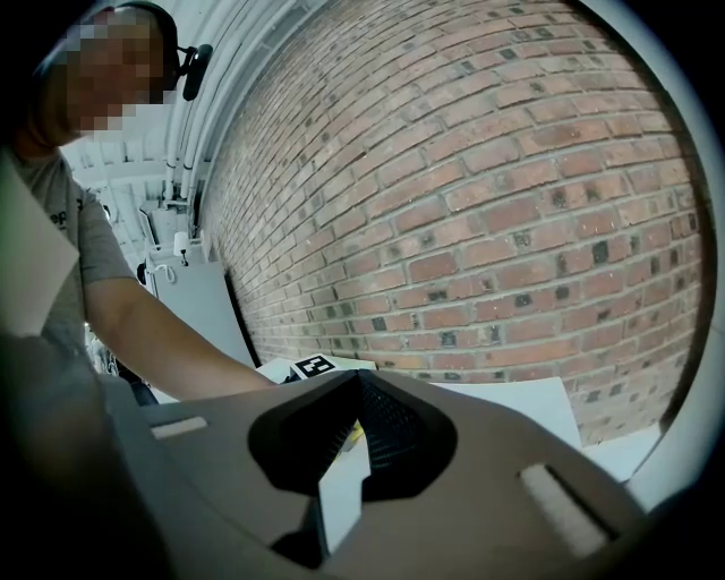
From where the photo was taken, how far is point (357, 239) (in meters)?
0.447

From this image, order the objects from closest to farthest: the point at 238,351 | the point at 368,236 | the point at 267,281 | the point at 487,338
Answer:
the point at 487,338 → the point at 368,236 → the point at 267,281 → the point at 238,351

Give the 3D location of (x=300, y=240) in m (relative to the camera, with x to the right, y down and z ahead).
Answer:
(-0.222, -0.169, 0.576)

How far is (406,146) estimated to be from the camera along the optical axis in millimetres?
314

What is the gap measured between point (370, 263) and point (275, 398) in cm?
40.0

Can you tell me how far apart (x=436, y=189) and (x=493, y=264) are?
189 mm

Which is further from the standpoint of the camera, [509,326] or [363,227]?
[363,227]

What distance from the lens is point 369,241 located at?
427 mm

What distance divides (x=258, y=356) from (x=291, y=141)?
1431mm

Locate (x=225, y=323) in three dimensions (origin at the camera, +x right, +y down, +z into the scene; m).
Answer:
(-0.977, 0.251, 1.018)

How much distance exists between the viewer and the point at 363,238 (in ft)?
1.431

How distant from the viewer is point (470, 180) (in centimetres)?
26.9

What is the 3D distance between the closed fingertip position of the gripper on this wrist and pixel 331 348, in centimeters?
55.8

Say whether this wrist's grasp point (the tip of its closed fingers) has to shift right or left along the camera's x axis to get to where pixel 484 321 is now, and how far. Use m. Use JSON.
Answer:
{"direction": "right", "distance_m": 0.265}

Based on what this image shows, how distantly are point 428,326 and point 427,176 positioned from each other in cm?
34.1

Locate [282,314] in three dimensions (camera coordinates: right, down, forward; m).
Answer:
(-0.389, 0.126, 0.777)

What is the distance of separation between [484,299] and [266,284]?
0.889 meters

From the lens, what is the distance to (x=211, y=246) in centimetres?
142.8

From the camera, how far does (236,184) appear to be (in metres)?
0.816

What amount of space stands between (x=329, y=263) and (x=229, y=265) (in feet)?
3.660

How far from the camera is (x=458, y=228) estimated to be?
308mm

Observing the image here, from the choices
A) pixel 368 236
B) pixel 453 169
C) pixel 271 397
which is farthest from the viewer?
pixel 368 236

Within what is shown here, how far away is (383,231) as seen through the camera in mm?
401

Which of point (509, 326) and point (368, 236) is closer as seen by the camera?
point (509, 326)

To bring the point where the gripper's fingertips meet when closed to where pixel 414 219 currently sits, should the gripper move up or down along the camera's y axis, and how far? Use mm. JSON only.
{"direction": "up", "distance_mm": 205}

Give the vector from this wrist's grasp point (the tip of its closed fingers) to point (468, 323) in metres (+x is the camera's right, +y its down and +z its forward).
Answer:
(0.238, 0.024, 0.232)

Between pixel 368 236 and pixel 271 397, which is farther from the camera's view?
pixel 368 236
